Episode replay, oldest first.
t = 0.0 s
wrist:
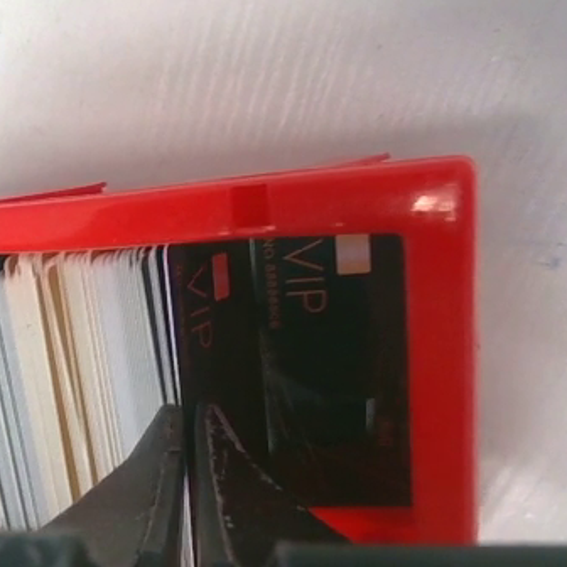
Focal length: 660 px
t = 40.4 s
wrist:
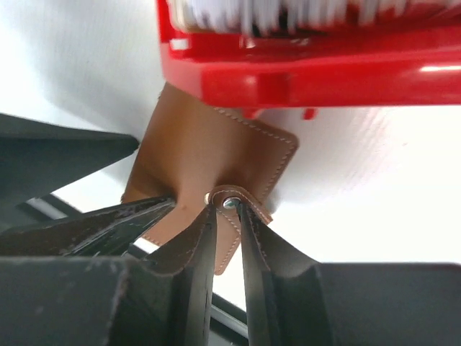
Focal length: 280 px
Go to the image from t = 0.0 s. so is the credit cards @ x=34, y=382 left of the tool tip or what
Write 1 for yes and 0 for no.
1
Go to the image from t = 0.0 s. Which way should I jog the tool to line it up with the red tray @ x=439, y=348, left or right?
Should be right.
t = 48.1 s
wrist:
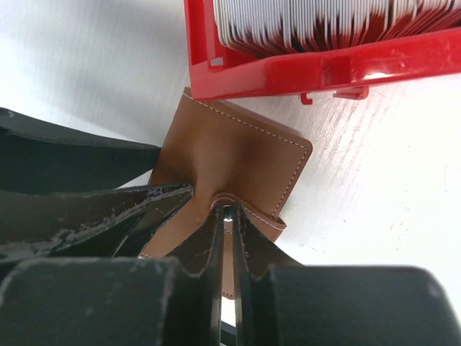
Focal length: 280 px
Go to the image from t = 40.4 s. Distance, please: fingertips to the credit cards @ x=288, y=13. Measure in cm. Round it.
The gap is 10 centimeters.
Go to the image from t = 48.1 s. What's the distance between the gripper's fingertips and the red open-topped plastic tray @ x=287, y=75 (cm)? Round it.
Estimated at 9 centimeters.
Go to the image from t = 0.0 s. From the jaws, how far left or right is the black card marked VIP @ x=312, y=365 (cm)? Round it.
Estimate: 3 centimeters right.
